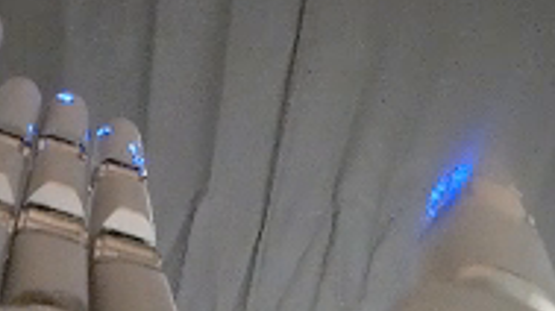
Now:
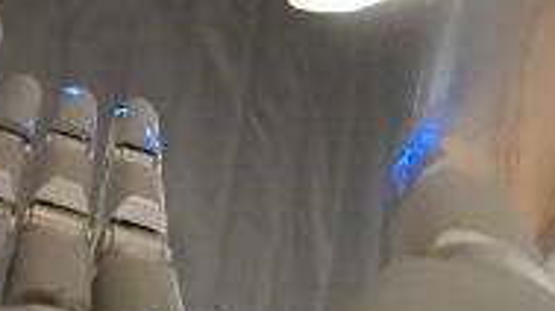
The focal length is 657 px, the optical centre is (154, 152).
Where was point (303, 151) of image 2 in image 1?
out of view
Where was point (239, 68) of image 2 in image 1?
out of view
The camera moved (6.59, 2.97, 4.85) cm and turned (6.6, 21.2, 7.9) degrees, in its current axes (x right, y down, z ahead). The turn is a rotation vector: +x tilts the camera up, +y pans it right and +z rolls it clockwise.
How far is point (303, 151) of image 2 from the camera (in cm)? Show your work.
Match in image 1: out of view, so can't triangulate
Depth ~ 100.9 cm
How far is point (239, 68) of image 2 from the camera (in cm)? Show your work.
Match in image 1: out of view, so can't triangulate
Depth ~ 91.2 cm
